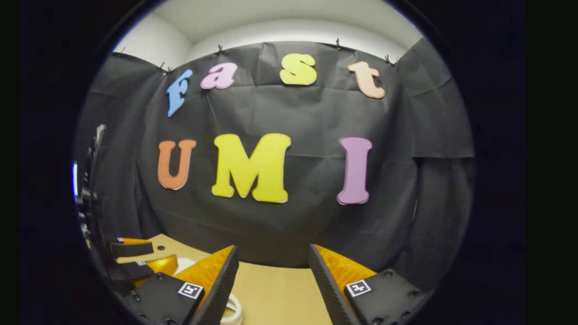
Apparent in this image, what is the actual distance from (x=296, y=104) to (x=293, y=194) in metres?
0.483

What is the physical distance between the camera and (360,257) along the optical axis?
70.8 cm

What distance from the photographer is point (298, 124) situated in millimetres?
789

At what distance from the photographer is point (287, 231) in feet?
2.415

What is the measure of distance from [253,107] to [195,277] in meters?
0.848

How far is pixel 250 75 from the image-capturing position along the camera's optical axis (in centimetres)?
84.5

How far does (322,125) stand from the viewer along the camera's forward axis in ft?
2.573

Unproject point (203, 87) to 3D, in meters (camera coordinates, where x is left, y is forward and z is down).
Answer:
(0.476, 0.844, -0.523)

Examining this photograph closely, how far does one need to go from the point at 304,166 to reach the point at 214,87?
28.29 inches

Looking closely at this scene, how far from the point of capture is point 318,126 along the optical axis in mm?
784

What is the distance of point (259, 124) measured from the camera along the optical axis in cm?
80.1

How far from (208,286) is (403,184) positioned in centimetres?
92.9

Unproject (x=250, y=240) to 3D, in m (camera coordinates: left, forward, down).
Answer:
(0.181, 0.754, 0.429)

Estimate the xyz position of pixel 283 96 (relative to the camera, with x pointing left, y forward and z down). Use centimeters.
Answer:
(1.8, 81.4, -37.7)

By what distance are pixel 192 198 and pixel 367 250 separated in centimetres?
98.0

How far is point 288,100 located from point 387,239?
3.081ft

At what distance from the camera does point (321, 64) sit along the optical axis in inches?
32.65

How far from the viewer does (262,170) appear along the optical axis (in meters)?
0.774
